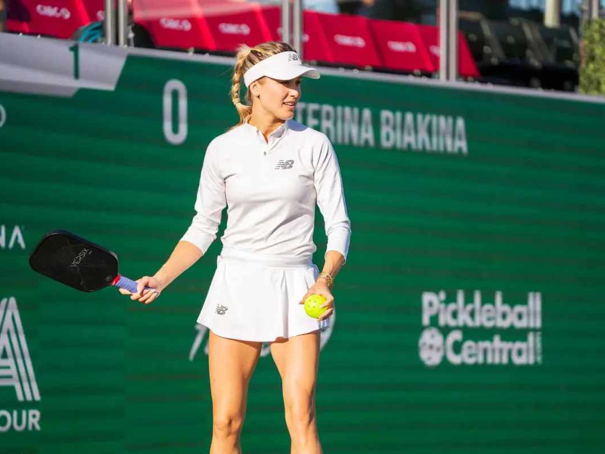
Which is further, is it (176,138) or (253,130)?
(176,138)

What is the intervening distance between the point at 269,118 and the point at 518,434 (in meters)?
8.31

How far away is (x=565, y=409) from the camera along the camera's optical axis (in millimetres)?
18712

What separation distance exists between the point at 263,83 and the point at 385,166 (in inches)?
278

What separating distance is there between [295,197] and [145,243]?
5.13 m

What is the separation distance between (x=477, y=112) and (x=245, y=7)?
263 centimetres

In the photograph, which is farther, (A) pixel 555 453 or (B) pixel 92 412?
(A) pixel 555 453

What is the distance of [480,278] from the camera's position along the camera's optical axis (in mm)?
18037

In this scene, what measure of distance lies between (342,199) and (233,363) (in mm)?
846

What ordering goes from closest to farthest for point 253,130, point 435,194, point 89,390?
1. point 253,130
2. point 89,390
3. point 435,194

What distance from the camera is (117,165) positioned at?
1502cm

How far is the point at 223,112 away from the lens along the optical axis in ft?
52.6

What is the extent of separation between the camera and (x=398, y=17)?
1768 centimetres

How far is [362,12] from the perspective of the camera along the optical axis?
17252 mm

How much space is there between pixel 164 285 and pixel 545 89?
929 centimetres

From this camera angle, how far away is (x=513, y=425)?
59.5 ft

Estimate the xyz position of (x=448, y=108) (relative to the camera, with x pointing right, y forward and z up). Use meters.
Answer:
(1.11, 18.01, 0.90)

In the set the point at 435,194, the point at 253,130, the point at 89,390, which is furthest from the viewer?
the point at 435,194

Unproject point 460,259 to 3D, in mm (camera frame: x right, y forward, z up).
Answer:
(1188, 17896, -246)

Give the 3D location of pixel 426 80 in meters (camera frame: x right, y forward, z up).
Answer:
(0.93, 17.77, 1.09)

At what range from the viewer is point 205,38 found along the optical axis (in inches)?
629

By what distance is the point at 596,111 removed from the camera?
1937cm

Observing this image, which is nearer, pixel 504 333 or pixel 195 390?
pixel 195 390
